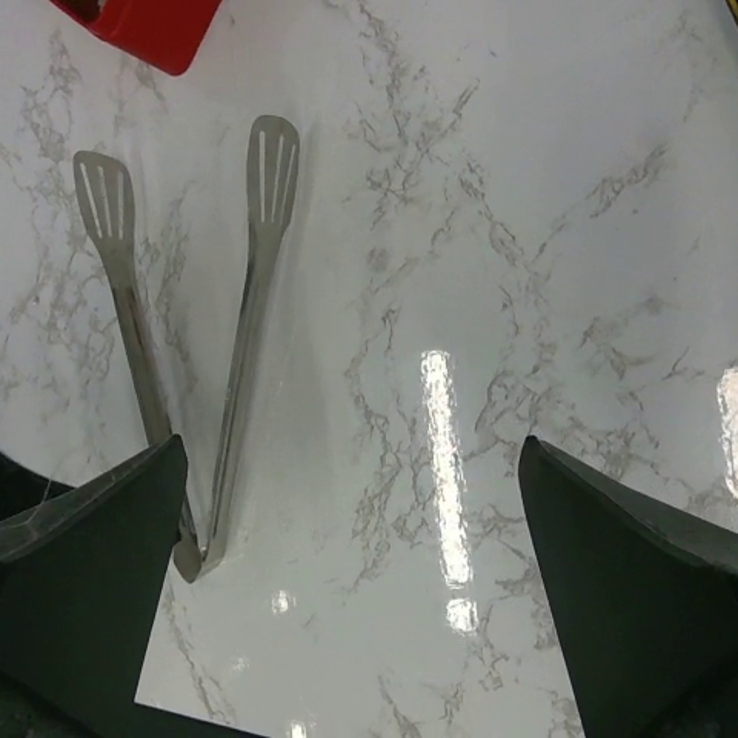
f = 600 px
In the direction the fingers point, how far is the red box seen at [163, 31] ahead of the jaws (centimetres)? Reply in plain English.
Something like 29 centimeters.

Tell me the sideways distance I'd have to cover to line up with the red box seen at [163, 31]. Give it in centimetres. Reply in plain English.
It comes to 11 centimeters left.

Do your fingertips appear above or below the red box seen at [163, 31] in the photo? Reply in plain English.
The fingertips appear below the red box seen at [163, 31] in the photo.

